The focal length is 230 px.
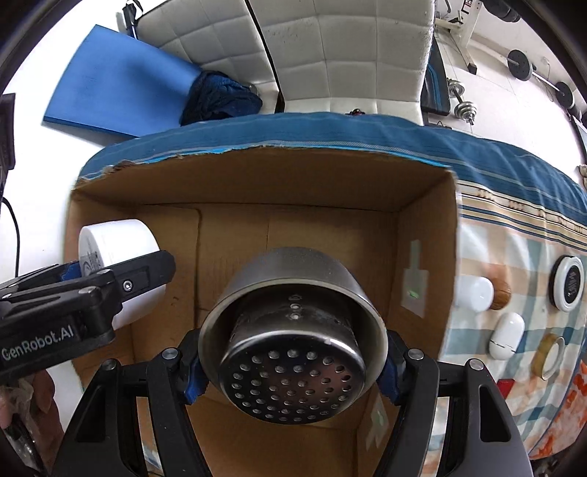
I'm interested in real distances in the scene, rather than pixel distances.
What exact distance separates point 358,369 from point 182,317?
206 mm

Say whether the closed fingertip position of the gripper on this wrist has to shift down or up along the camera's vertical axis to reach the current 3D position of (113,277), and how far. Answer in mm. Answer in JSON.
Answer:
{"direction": "up", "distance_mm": 21}

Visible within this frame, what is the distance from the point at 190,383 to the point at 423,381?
8.3 cm

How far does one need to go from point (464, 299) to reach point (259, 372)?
0.647ft

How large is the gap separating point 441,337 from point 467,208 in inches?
5.47

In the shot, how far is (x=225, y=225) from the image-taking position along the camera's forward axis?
0.207 m

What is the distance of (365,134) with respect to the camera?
18.5 centimetres

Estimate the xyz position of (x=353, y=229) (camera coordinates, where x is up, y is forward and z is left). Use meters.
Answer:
(0.017, 0.183, -0.052)

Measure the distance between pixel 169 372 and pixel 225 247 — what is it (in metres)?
0.150

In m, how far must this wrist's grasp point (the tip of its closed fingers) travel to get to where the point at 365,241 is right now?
0.091

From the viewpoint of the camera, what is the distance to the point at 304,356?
0.215 feet

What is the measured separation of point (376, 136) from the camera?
7.16 inches

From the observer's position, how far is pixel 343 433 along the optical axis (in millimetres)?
175

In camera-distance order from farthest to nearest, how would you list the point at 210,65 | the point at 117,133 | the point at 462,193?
the point at 210,65, the point at 117,133, the point at 462,193

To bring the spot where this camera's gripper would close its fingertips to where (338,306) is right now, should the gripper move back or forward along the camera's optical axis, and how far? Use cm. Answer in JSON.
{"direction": "back", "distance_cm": 4.3}

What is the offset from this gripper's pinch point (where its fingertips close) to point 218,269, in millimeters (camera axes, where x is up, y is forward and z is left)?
(17, 78, 69)

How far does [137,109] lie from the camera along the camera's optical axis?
41.4cm

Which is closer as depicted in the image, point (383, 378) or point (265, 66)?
point (383, 378)

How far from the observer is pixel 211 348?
0.082 meters

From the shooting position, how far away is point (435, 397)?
0.163ft

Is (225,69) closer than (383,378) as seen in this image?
No

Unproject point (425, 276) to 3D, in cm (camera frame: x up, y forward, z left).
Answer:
(-1.7, 11.9, -8.2)

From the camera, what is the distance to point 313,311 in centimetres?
7.7

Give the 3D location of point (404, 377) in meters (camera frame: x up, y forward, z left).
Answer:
(-0.048, 0.067, -0.043)

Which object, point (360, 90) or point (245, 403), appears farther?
point (360, 90)

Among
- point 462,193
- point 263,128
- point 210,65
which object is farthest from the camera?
point 210,65
